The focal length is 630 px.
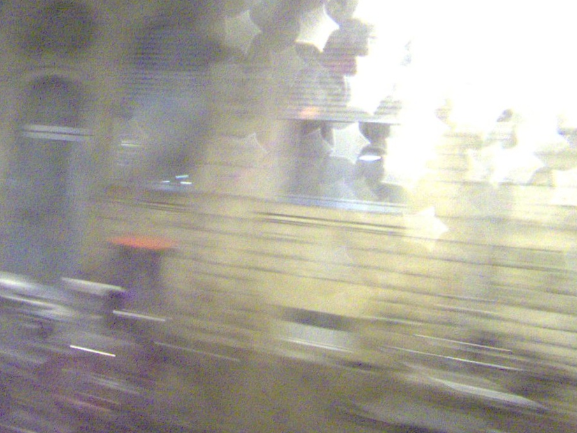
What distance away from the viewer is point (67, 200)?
7937mm

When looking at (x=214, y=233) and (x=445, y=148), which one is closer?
(x=445, y=148)

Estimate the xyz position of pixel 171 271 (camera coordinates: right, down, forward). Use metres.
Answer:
(-1.38, 0.62, 7.35)

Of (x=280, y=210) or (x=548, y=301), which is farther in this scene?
(x=280, y=210)

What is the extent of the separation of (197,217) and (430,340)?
111 inches

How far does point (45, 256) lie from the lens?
8.23 m

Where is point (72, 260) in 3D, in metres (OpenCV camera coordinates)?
(-2.80, 0.54, 7.86)

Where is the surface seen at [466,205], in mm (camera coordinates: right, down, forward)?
(1718, -92, 6710)

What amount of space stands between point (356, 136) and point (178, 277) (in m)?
2.62

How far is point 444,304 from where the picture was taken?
21.8ft

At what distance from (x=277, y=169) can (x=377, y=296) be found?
175 cm

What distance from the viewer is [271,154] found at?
284 inches

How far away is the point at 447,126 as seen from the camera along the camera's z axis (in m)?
6.77

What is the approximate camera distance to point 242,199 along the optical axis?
7.24 m

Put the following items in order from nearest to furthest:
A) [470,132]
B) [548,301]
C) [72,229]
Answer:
[548,301] < [470,132] < [72,229]

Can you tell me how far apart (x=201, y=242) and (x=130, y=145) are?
6.02 ft

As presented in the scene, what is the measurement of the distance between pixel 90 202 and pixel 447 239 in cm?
415

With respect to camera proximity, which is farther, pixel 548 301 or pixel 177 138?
pixel 177 138

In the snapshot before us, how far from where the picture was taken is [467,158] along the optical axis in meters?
6.76

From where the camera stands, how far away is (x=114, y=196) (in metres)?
7.49

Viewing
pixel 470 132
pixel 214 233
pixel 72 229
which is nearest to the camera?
pixel 470 132

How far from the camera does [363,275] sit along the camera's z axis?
22.4 ft

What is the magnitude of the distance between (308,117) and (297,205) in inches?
38.0
